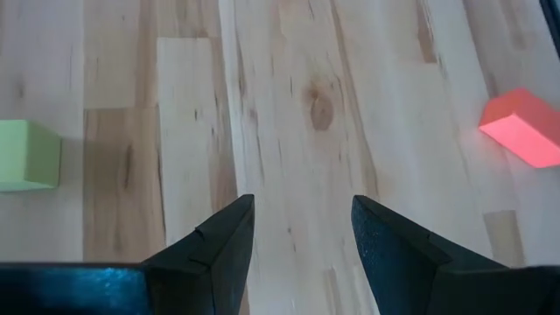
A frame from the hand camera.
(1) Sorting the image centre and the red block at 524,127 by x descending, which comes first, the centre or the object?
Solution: the object
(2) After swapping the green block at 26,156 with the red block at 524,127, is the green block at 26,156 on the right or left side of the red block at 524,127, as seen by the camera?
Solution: right
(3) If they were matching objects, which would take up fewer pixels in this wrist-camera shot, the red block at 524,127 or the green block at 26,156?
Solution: the red block
